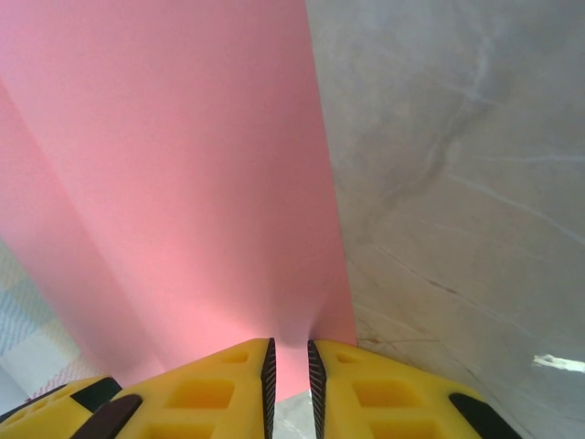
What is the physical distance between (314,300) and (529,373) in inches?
1.65

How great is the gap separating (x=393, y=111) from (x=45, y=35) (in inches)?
3.10

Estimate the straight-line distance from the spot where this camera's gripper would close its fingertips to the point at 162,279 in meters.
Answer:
0.049

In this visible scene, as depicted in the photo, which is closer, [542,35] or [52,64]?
[542,35]

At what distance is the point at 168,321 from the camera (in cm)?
12.8

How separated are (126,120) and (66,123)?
2.6cm

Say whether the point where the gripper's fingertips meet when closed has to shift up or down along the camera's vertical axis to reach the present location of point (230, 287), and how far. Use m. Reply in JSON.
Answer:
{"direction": "up", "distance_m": 0.017}

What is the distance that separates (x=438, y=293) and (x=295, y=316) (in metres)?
0.036

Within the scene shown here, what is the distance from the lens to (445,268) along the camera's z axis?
6.0 cm

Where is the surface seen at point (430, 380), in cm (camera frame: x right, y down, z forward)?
(2.7, 3.0, 6.7)

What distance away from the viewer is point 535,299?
0.055 meters

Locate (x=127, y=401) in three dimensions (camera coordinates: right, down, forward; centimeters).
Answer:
(-2.8, 3.1, 6.1)

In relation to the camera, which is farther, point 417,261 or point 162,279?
point 162,279

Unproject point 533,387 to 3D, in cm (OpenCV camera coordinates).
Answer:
(4.4, 3.0, 6.4)

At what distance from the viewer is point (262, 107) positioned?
0.061 metres

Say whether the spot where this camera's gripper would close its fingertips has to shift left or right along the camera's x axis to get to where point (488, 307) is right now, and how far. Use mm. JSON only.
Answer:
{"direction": "right", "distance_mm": 32}

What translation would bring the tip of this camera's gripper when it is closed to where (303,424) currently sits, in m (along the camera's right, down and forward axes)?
(0.003, 0.033, 0.027)

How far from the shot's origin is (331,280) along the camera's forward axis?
0.246ft

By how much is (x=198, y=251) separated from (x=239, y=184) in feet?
0.095

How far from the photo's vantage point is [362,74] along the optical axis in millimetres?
50

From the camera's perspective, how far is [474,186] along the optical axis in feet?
0.166

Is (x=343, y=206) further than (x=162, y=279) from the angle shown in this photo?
No

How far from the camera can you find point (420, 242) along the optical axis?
6.0 centimetres

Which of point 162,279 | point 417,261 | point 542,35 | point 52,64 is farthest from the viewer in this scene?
point 162,279

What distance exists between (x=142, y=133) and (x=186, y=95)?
0.063 feet

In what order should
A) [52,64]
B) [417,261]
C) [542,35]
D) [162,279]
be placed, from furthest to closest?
[162,279], [52,64], [417,261], [542,35]

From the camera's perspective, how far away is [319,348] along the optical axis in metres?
0.083
